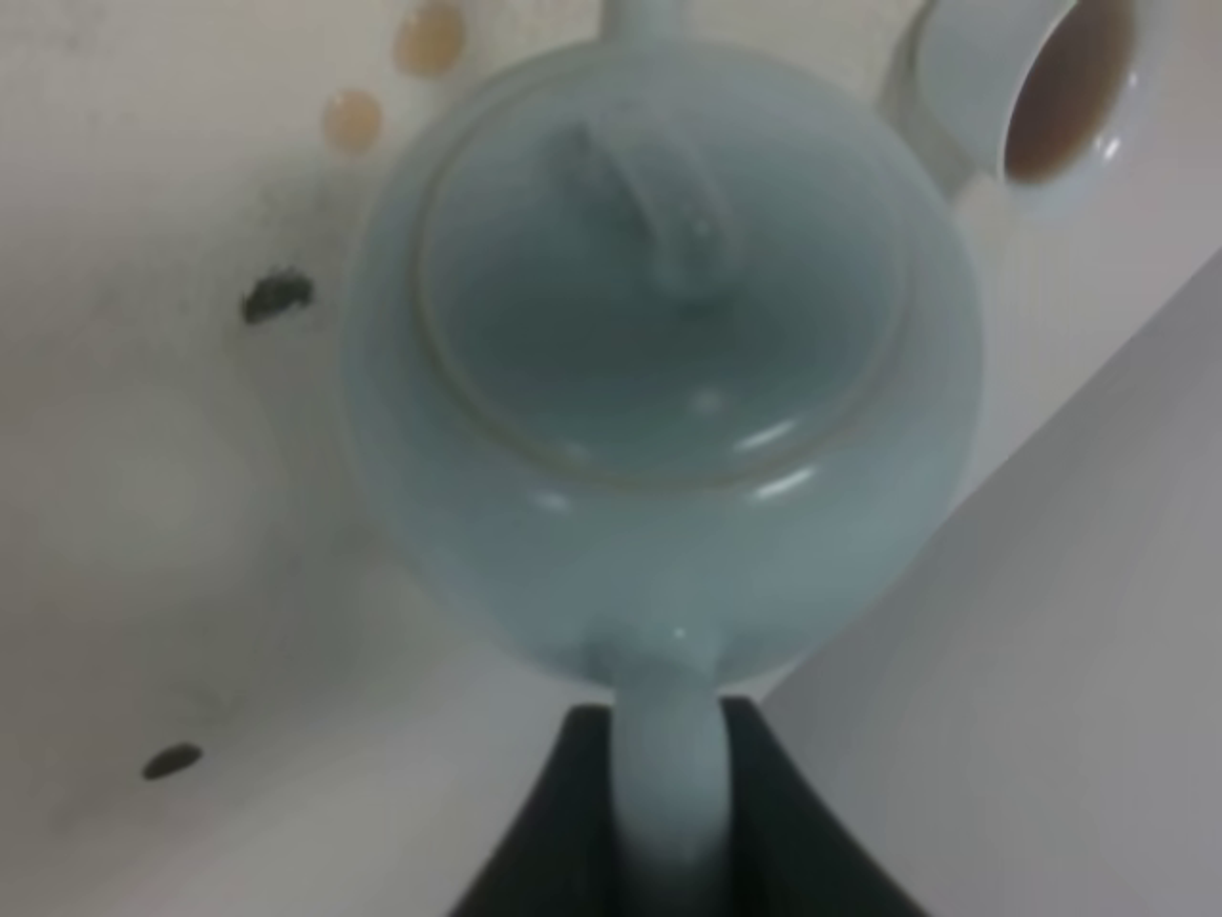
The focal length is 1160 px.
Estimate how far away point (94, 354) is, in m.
0.193
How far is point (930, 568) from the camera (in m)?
0.469
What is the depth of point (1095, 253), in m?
0.387
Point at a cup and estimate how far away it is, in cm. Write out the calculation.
Pixel: (1003, 96)
Endpoints: (923, 96), (1140, 96)
Apparent span = 1140 - 923 = 217 px
True span: about 4.9 cm
Distance from the camera = focal length * true span / apparent span = 1160 * 4.9 / 217 = 26.2 cm
